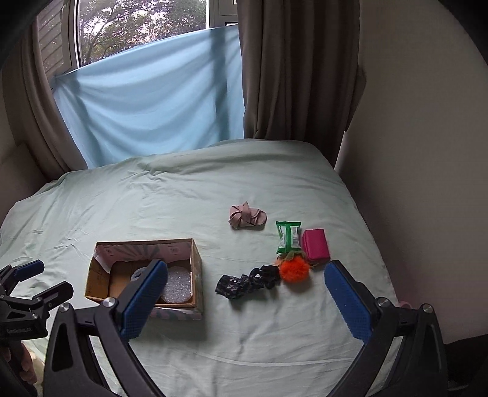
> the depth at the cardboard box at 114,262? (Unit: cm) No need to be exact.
47 cm or so.
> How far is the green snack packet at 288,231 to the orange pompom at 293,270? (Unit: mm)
It comes to 126 mm.
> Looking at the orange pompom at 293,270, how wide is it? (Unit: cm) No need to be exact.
About 7 cm, judging by the image.
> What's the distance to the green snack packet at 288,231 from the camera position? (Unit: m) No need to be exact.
Roughly 0.51 m from the viewpoint.
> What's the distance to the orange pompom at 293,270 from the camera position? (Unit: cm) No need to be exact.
It's roughly 42 cm from the lens.
